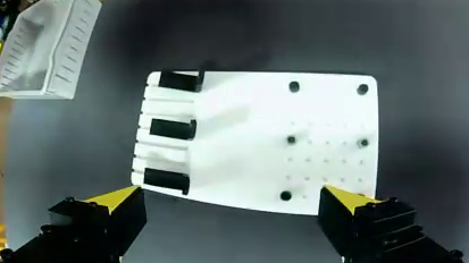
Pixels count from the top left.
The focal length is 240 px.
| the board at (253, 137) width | 16 cm |
